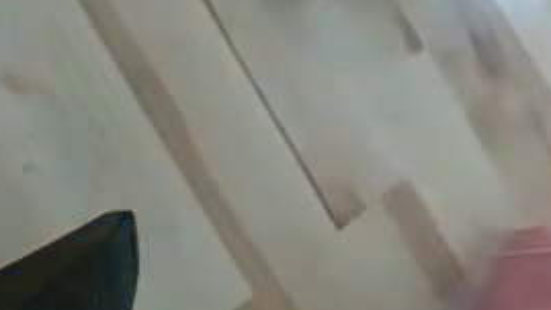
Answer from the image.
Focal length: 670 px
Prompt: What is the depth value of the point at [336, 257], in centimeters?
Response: 26.9 cm

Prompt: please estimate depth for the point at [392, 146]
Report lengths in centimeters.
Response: 28.9 cm

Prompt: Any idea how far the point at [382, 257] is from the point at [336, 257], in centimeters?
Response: 2.1 cm

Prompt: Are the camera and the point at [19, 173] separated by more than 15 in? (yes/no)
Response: no

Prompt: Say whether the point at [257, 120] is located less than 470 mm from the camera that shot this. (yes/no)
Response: yes

